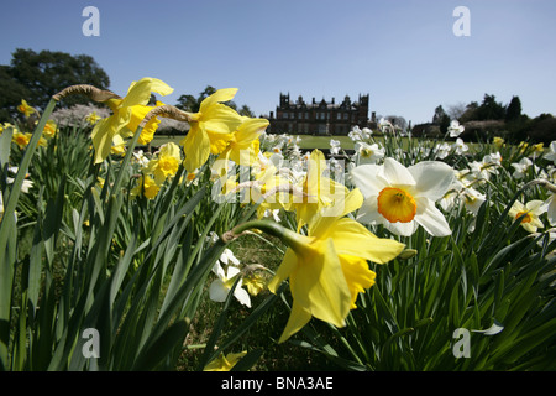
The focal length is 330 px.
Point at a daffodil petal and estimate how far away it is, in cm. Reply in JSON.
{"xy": [321, 285], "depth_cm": 18.6}
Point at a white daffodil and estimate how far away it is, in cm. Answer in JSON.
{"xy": [404, 196], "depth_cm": 33.1}
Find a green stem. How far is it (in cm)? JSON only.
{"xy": [273, 232], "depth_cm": 18.9}
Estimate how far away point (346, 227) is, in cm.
20.6
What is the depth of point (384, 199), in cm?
32.6
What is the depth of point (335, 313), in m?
0.18
